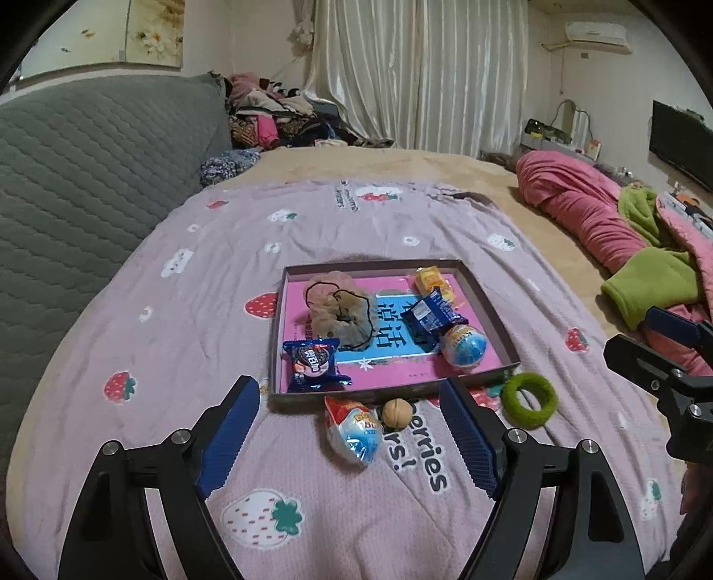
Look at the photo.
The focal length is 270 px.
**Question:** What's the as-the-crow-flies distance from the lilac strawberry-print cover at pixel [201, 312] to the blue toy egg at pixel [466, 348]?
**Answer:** approximately 37.9 centimetres

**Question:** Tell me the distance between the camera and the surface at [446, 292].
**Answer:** approximately 39.9 centimetres

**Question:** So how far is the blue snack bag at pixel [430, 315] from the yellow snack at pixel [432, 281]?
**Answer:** approximately 7.3 centimetres

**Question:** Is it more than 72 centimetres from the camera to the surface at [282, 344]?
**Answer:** no

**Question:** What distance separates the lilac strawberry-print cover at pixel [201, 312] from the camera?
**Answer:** approximately 38.6 centimetres

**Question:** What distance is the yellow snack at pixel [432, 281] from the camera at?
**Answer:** approximately 40.8 centimetres

